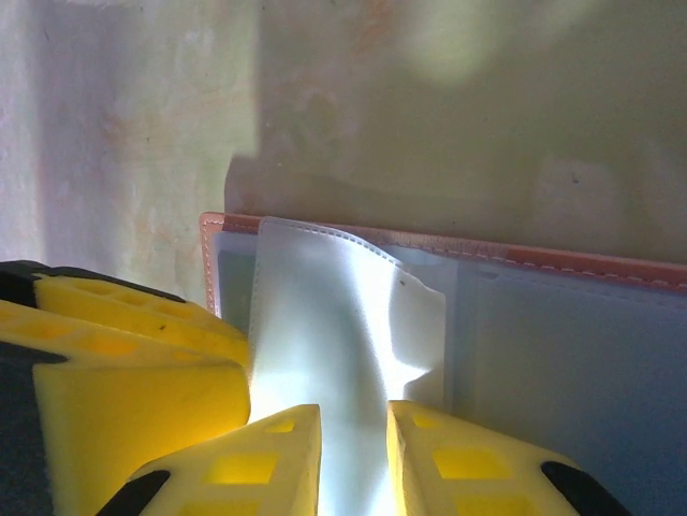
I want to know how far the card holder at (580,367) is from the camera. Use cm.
It's 7.0 centimetres away.
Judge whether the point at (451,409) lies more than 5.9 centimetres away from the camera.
yes
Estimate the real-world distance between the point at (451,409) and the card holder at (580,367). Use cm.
roughly 2.8 centimetres
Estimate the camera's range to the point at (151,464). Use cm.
Approximately 6.6 centimetres.
